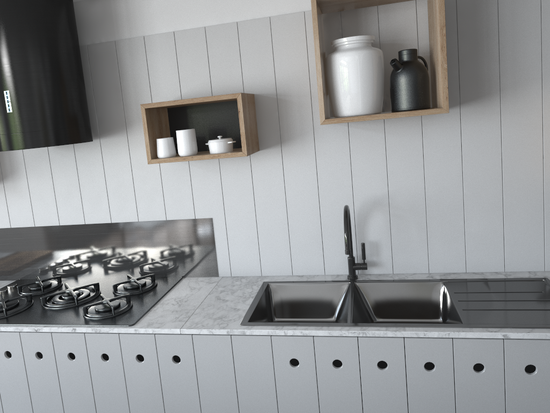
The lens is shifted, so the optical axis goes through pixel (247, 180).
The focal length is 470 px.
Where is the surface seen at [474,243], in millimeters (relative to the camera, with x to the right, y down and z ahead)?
(978, 270, 2043)

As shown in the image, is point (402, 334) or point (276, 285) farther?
point (276, 285)

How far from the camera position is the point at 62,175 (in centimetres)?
246

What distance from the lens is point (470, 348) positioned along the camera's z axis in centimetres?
156

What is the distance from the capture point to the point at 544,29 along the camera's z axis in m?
1.86

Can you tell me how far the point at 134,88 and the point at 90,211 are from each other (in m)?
0.68

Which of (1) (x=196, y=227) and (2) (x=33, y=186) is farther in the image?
(2) (x=33, y=186)

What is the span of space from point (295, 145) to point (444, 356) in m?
1.04

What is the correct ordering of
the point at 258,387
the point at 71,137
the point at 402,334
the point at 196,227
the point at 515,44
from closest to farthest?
1. the point at 402,334
2. the point at 258,387
3. the point at 515,44
4. the point at 71,137
5. the point at 196,227

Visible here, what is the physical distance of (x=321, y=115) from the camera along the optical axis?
1.83 meters

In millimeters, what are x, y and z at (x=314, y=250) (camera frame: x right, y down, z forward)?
(313, 323, 2213)

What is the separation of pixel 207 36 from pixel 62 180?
1059 mm

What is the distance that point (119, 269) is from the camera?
2469 millimetres

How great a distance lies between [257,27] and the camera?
6.95 feet

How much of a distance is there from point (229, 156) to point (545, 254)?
4.54 feet

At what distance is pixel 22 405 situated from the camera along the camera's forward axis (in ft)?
6.66

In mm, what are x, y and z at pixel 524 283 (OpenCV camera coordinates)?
(1105, 409, 1892)

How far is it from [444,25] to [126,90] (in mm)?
1436

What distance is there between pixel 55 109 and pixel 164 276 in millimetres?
963

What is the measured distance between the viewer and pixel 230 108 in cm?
220

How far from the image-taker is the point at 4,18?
1.94 meters

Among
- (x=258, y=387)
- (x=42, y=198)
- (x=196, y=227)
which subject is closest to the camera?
(x=258, y=387)
